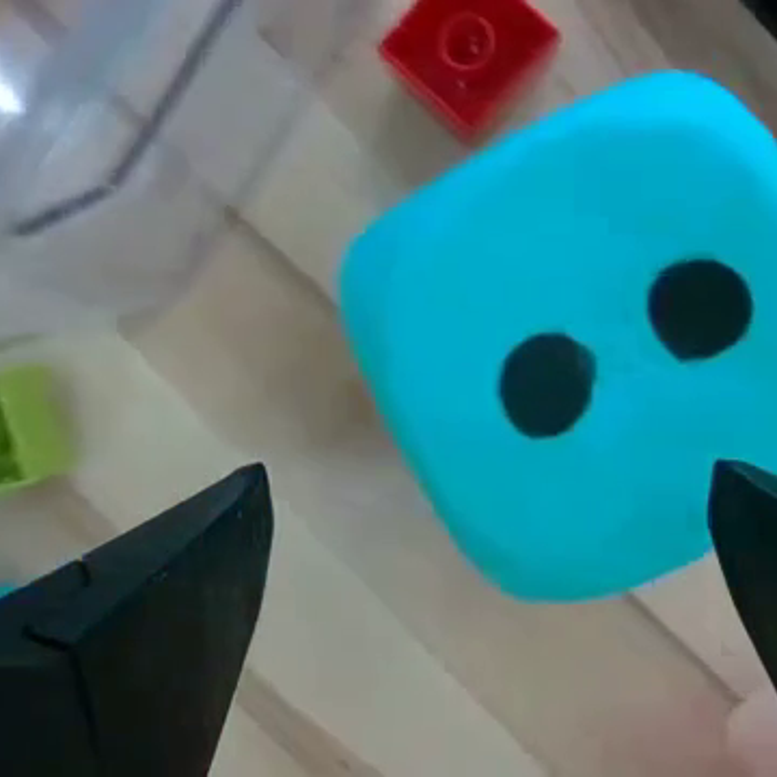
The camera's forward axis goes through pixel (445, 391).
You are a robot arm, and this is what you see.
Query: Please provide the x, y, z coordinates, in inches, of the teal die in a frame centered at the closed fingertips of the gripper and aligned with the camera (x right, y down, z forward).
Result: 0.7, -1.1, 0.2
